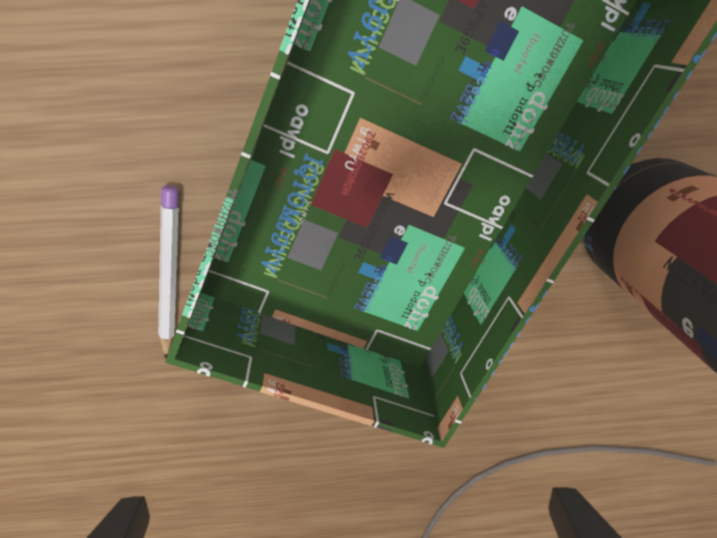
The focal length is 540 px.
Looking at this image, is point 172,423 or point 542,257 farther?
point 172,423

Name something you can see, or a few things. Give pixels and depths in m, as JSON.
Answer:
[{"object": "pencil", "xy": [167, 264], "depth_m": 0.271}, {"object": "bin", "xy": [423, 193], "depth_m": 0.270}]

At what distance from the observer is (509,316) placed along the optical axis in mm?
244

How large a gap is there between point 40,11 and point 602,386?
354mm

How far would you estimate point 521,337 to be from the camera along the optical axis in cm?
31.5

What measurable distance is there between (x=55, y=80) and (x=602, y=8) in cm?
24.3

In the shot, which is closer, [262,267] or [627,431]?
[262,267]

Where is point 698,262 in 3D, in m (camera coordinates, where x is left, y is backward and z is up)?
(-0.127, -0.201, 0.002)

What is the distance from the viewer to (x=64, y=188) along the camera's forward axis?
0.258m

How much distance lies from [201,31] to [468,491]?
0.319 m

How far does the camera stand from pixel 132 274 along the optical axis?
0.280 meters

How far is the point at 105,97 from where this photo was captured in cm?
24.2

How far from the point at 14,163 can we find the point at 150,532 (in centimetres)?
25.0

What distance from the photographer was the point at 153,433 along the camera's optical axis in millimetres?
325

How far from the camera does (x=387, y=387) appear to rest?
28.2 centimetres

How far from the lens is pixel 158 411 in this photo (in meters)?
0.319

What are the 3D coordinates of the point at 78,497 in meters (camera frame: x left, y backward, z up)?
(0.177, -0.342, -0.145)

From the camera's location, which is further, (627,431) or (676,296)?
(627,431)
